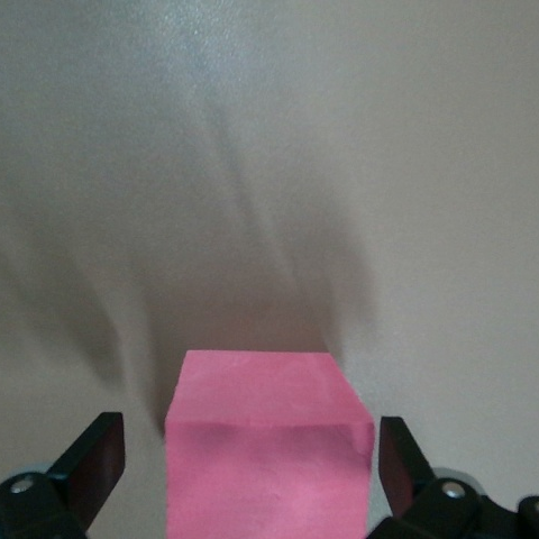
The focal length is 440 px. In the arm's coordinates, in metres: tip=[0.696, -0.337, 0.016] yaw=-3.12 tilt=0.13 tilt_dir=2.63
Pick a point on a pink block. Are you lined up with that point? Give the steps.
Pink block: pixel (270, 429)
Where the gripper would land: (252, 438)
Error right in the picture ≈ 0.004 m
Error up in the picture ≈ 0.025 m
Picture right, in the arm's axes = (cos(yaw), sin(yaw)) = (cos(-3.12), sin(-3.12)) = (-1.000, -0.022)
Picture up, in the arm's axes = (-sin(yaw), cos(yaw)) = (0.022, -1.000)
Move = error right · picture right + error up · picture up = 0.004 · (-1.000, -0.022) + 0.025 · (0.022, -1.000) = (-0.003, -0.025) m
New position = tip + move = (0.696, -0.337) + (-0.003, -0.025) = (0.693, -0.362) m
Length of the move = √((-0.003)² + (-0.025)²) = 0.025 m
Lined up (within 0.02 m)? 0.025 ≥ 0.02, so no
